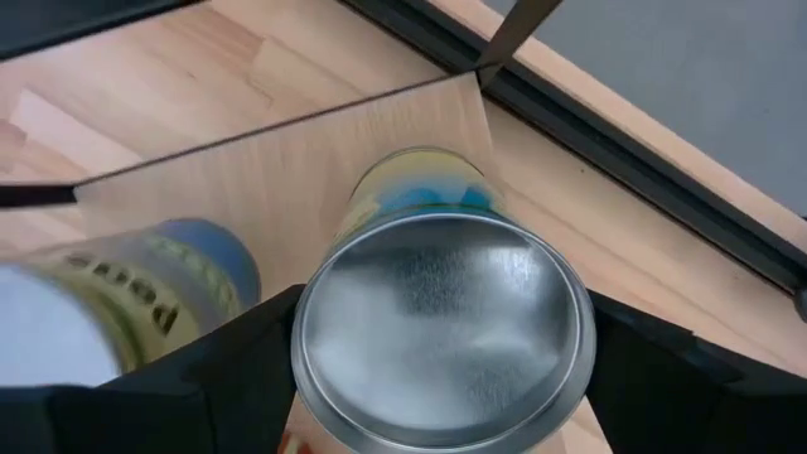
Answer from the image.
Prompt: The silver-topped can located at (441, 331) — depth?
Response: 3.8in

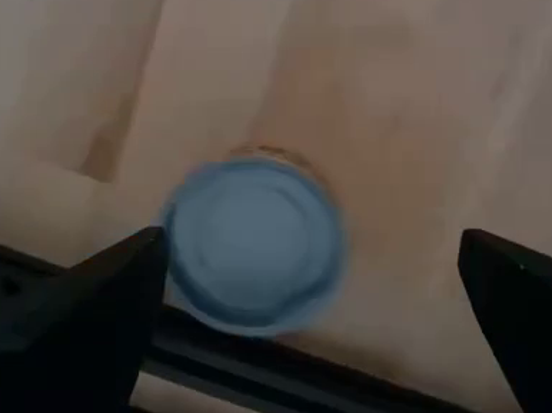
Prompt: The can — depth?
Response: 6.4in

